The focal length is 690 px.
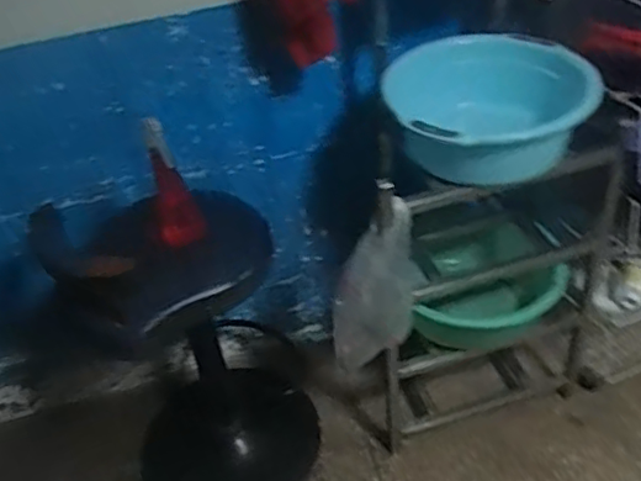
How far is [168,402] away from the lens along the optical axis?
5.306 ft

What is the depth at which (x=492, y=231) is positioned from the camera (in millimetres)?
1363

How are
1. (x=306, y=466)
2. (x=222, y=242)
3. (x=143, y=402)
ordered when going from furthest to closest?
(x=143, y=402), (x=306, y=466), (x=222, y=242)

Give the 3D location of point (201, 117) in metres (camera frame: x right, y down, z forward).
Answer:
(-0.228, -0.235, 1.327)

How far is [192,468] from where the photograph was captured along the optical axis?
147.3 cm

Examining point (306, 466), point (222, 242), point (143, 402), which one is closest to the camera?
point (222, 242)

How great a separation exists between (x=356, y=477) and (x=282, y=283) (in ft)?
1.520

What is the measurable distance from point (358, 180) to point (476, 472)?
26.12 inches

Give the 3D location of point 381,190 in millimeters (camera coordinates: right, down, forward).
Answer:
(95, -77, 1076)

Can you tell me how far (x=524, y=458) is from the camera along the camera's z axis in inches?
57.60

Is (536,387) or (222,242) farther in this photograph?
(536,387)

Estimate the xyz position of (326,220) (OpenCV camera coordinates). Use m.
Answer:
(0.013, -0.046, 1.577)

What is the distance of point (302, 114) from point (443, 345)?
529mm

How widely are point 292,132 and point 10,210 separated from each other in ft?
1.848

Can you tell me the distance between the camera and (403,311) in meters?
1.222

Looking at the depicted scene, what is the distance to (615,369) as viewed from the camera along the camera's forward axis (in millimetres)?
1532

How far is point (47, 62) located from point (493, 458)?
3.815 ft

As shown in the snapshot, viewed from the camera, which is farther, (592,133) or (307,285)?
(307,285)

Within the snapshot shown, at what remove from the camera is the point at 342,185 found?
151.5 centimetres

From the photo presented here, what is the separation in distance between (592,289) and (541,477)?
15.76 inches

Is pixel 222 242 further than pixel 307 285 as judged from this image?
No

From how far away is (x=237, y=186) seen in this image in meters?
1.436

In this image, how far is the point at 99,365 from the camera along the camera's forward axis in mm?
1602
